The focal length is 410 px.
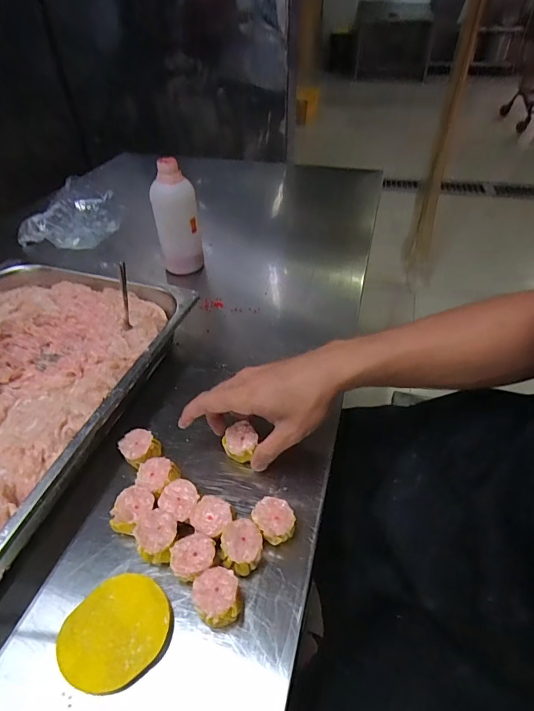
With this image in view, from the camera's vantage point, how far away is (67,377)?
0.468m

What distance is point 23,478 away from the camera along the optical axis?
15.15 inches

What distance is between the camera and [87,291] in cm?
60.1

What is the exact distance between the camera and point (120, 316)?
54.5cm

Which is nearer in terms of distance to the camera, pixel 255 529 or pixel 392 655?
pixel 255 529

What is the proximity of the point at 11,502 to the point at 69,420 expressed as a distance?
0.306ft

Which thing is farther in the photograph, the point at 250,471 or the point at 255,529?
the point at 250,471

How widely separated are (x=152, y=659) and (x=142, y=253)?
29.01 inches

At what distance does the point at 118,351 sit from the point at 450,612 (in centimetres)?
44.3

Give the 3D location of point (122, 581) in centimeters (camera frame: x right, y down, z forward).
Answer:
(-12.2, 19.1, 34.4)

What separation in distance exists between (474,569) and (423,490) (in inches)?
3.72

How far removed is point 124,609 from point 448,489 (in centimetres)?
32.1

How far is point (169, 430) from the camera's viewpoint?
0.474 metres

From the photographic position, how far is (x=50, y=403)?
44.6 centimetres

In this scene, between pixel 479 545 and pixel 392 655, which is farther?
pixel 392 655

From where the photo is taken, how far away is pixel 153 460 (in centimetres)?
41.5

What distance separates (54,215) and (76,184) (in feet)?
0.303

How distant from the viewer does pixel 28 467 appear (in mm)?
390

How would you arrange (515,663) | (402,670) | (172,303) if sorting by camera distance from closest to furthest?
(515,663), (402,670), (172,303)

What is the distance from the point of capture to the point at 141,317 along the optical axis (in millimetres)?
556

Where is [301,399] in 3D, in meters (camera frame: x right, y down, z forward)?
(0.032, 0.041, 0.380)

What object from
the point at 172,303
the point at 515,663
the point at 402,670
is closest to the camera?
the point at 515,663

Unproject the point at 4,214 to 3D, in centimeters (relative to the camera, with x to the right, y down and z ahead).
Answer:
(-103.7, -55.9, 160.5)
